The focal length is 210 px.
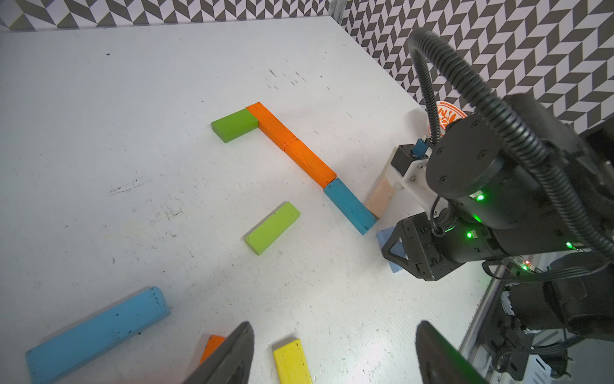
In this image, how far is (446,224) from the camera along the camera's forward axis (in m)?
0.208

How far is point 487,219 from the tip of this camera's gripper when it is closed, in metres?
0.126

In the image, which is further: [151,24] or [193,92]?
[151,24]

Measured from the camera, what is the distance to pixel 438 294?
0.316m

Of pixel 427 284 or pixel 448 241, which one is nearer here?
pixel 448 241

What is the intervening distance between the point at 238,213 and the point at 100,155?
0.173 meters

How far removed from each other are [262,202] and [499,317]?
378mm

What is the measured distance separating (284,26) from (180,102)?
0.342 metres

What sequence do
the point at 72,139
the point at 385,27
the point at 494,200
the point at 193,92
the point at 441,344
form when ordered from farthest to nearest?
the point at 385,27
the point at 193,92
the point at 72,139
the point at 494,200
the point at 441,344

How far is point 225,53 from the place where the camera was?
0.414 m

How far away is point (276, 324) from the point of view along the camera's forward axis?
237 millimetres

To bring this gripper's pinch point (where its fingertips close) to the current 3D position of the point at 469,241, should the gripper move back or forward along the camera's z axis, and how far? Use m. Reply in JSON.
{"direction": "forward", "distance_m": 0.101}

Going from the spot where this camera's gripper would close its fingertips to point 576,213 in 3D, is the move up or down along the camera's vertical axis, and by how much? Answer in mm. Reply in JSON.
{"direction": "up", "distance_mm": 47}

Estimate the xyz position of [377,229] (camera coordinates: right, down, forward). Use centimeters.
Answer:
(8.1, 3.6, 33.6)

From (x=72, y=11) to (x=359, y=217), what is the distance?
523 millimetres

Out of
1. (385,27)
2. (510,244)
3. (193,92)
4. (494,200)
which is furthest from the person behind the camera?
(385,27)

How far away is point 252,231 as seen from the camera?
26.5 cm

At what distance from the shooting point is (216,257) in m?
0.248

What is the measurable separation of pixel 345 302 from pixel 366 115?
14.16 inches

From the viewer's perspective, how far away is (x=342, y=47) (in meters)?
0.576

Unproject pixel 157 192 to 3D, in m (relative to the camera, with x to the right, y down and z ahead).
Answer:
(-0.204, -0.014, 0.260)

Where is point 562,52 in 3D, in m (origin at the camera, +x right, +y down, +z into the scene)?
(0.429, -0.262, 0.391)

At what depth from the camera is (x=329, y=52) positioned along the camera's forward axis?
54.2cm

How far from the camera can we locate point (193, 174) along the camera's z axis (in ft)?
0.931

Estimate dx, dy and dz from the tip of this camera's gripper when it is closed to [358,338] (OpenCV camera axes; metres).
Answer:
(0.039, 0.098, 0.161)

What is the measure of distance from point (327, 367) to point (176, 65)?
1.570ft
